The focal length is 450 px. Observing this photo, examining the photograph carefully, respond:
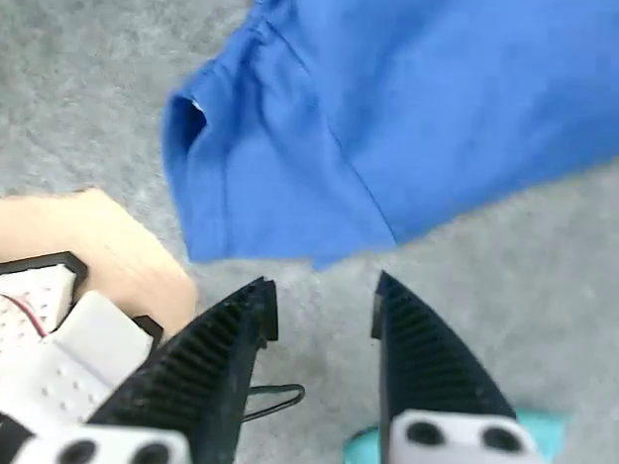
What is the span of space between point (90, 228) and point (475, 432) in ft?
0.677

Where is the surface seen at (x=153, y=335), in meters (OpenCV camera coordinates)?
(-0.084, 0.056, 0.241)

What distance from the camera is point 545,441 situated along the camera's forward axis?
0.920ft

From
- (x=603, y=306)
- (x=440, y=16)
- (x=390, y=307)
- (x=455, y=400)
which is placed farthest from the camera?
(x=603, y=306)

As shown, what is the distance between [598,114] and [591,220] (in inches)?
2.25

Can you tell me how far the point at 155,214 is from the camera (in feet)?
0.738

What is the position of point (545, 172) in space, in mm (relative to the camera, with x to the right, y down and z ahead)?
(119, -30, 229)

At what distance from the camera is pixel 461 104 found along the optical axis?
213 mm

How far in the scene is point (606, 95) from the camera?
0.215m

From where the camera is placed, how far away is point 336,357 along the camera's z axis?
0.267 metres

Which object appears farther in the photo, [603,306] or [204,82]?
[603,306]

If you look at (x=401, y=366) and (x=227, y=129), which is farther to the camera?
(x=227, y=129)

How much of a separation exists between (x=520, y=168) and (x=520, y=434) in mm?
179

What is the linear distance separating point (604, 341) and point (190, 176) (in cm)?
26.1

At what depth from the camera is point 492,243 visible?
24.4 centimetres

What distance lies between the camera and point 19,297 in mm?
230

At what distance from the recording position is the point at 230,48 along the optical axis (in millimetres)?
197

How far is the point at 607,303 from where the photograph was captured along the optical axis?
0.870ft

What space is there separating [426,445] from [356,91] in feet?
0.554

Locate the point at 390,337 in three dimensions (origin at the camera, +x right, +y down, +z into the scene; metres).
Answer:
(0.019, 0.025, 0.105)

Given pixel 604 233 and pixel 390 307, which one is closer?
pixel 390 307

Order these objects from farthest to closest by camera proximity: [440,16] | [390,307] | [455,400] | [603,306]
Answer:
[603,306] > [440,16] > [390,307] > [455,400]
